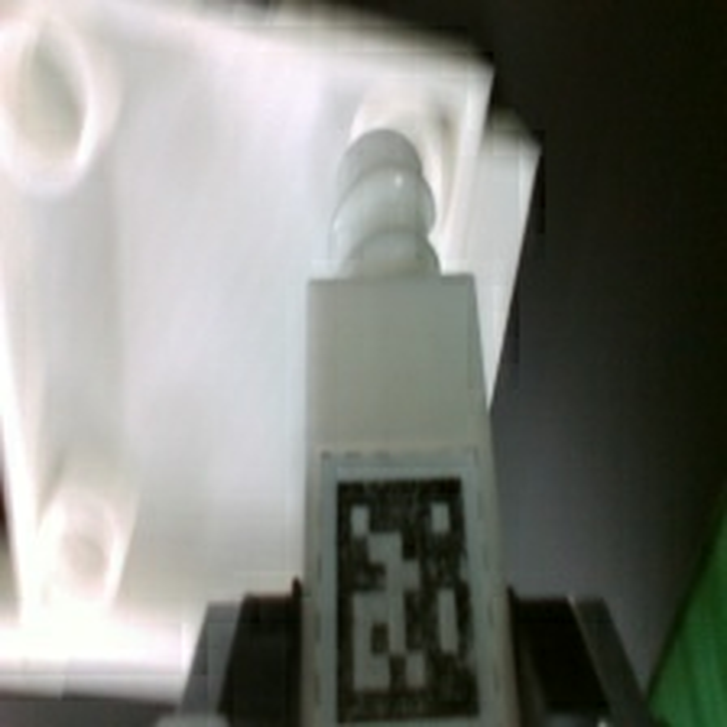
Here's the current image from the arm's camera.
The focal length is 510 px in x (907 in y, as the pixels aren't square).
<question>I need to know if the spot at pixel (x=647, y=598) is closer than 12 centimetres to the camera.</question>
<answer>No</answer>
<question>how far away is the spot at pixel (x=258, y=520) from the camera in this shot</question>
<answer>25.2 centimetres</answer>
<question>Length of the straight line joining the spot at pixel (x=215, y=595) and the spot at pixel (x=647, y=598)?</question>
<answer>24.3 centimetres</answer>
